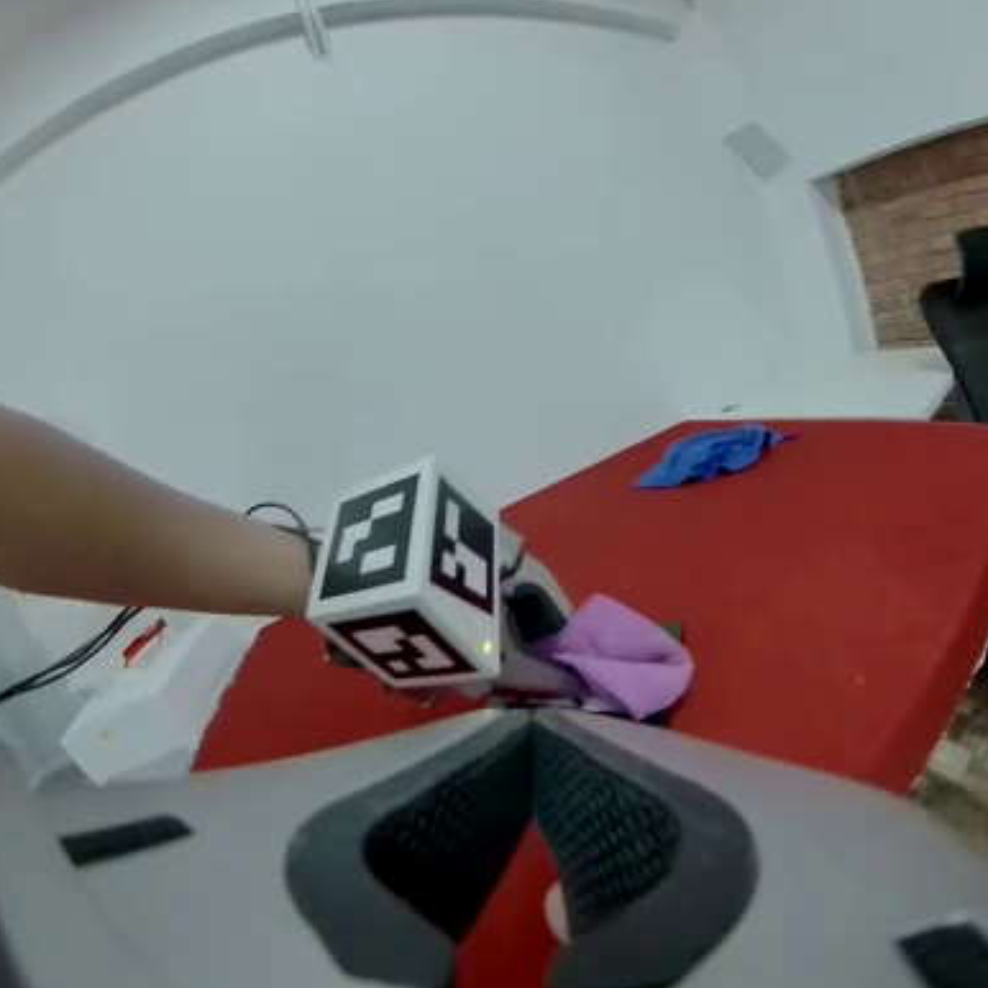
Am I right that the purple cloth at pixel [618, 659] is wider than 4.7 in?
1. Yes
2. No
2. No
